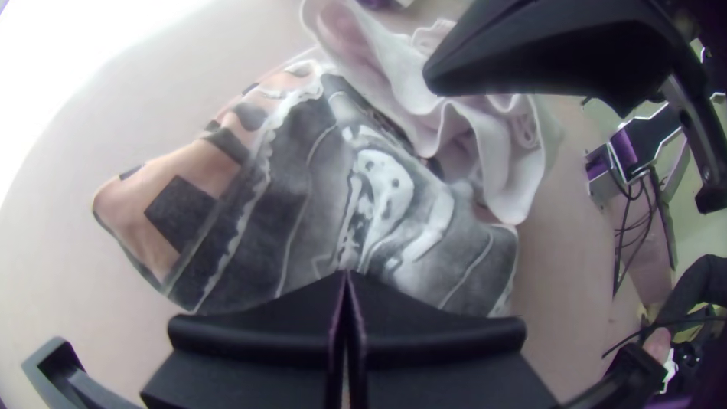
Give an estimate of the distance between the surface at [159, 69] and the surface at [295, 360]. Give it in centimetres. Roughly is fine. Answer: 28 centimeters
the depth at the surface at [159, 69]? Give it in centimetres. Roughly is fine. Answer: 17 centimeters
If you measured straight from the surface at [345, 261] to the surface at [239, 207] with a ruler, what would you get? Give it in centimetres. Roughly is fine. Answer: 4 centimeters
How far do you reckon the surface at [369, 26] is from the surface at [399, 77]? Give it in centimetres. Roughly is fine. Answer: 3 centimeters
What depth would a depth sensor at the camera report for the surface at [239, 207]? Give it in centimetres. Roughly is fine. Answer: 8 centimeters
